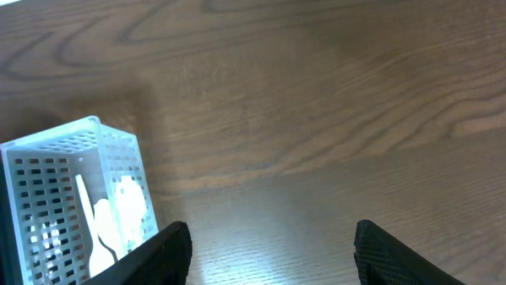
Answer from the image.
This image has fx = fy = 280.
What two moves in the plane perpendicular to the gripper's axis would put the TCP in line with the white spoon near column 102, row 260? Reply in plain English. 22.7 cm to the left and 23.0 cm down in the gripper frame.
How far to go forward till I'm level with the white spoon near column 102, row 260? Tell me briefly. Looks like 19.7 cm.
